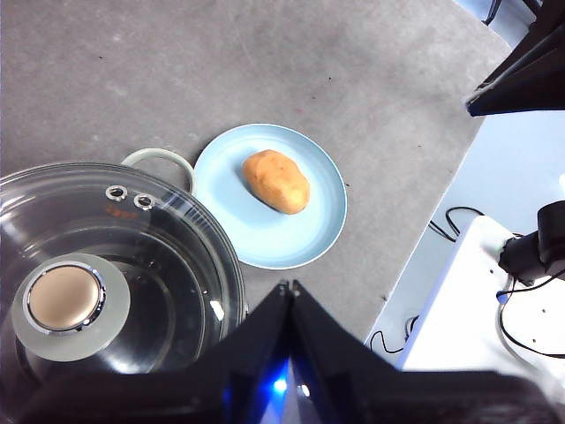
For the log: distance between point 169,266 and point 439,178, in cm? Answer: The straight-line distance between point 169,266 and point 439,178 is 43.4cm.
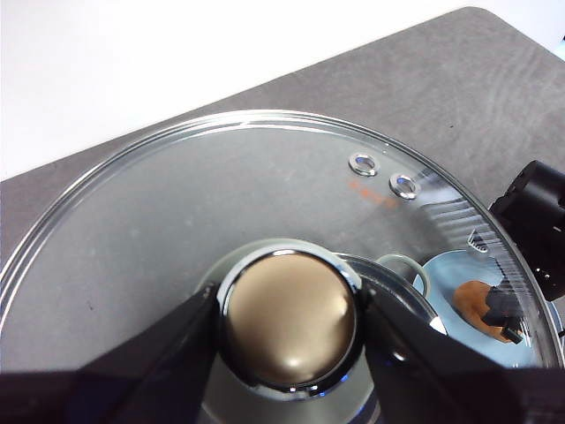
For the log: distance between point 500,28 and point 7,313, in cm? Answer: The straight-line distance between point 500,28 and point 7,313 is 113.5cm.
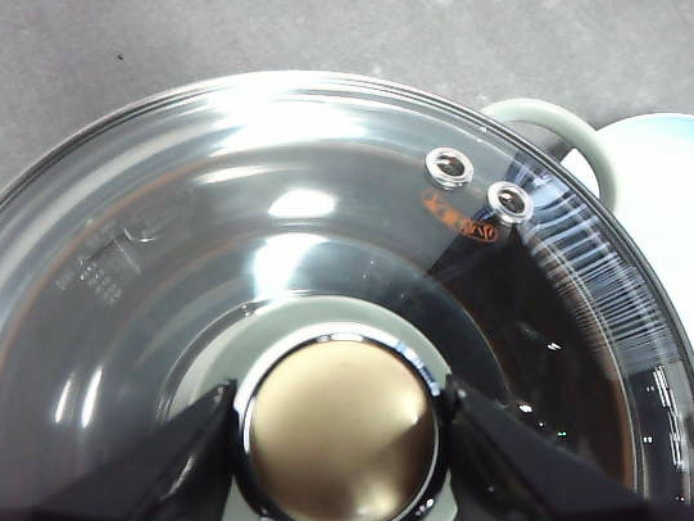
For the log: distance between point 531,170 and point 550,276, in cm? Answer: The straight-line distance between point 531,170 and point 550,276 is 3.6cm.
